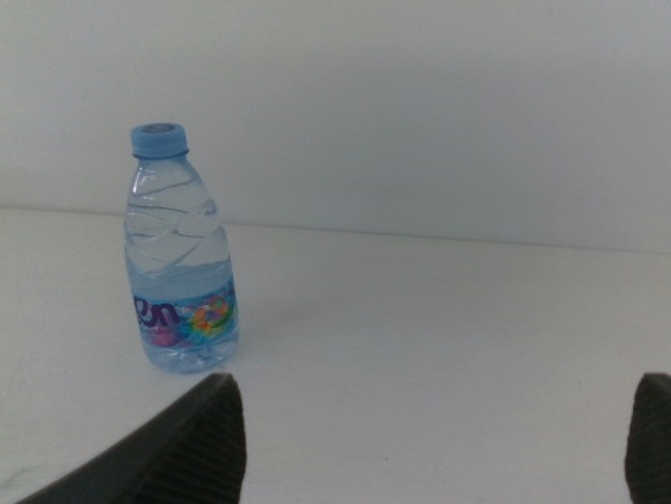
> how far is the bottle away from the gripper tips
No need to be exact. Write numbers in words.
three hundred seventeen millimetres
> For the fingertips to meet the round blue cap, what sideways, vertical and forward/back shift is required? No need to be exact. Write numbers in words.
one hundred fifty-five millimetres to the left, then six millimetres up, then two hundred seventy-nine millimetres forward
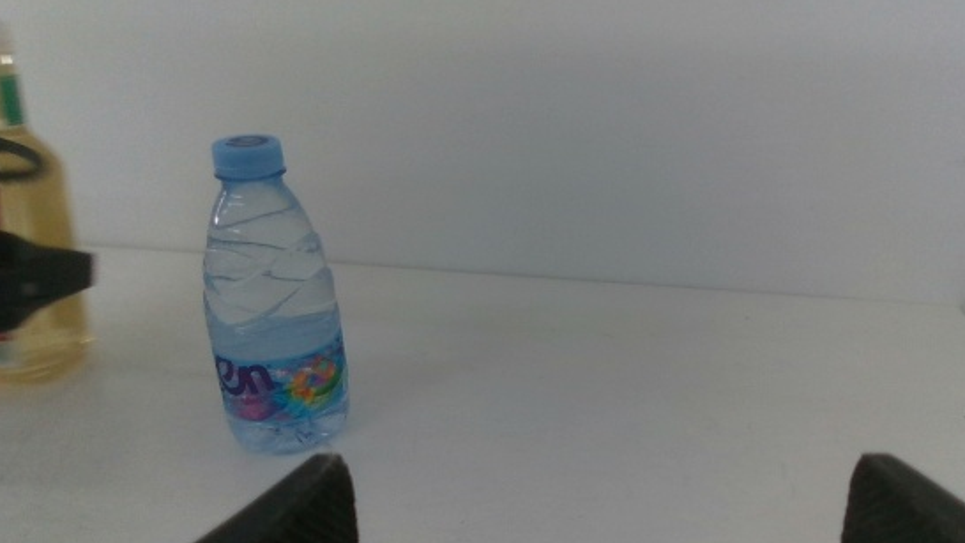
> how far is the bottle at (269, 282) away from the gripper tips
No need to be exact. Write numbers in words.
three hundred sixteen millimetres
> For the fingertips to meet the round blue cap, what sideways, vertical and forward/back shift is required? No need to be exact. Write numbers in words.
one hundred fifty-five millimetres to the left, then eight millimetres up, then two hundred seventy-nine millimetres forward
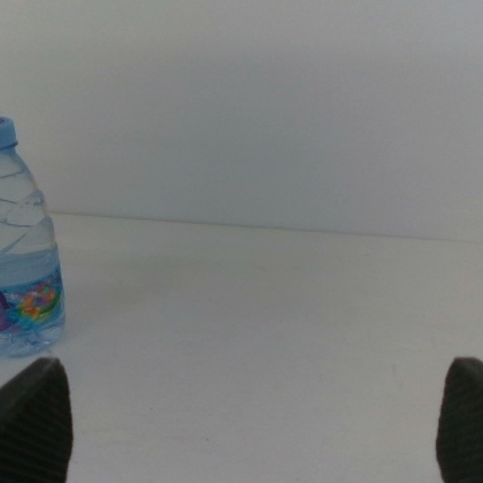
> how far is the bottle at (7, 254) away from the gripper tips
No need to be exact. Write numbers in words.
three hundred twenty millimetres
